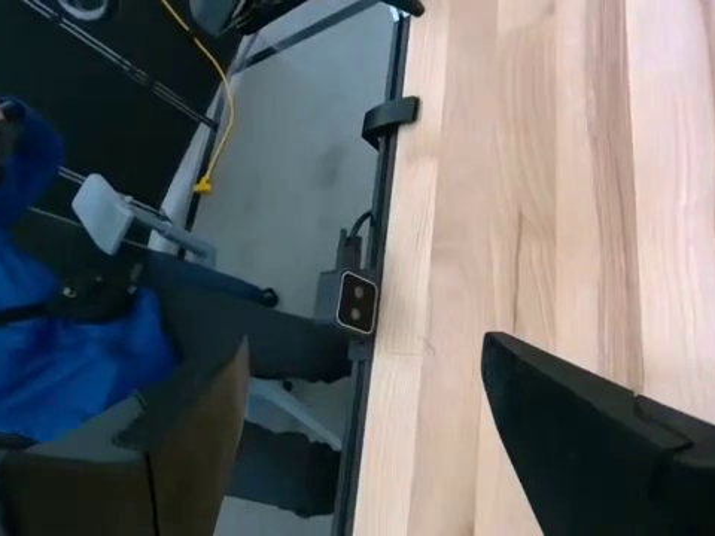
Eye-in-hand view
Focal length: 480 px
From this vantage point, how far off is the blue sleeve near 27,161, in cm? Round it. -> About 75 cm
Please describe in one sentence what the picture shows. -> The picture shows a bare, light-coloured wooden tabletop between dark gripper fingers, with a person in blue clothing and dark trousers seated beside it and a yellow cable hanging in the background.
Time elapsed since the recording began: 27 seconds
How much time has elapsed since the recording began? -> 27 seconds
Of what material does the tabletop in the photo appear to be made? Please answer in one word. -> Wood
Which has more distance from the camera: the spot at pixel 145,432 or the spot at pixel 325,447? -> The spot at pixel 325,447
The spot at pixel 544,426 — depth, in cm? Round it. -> About 8 cm
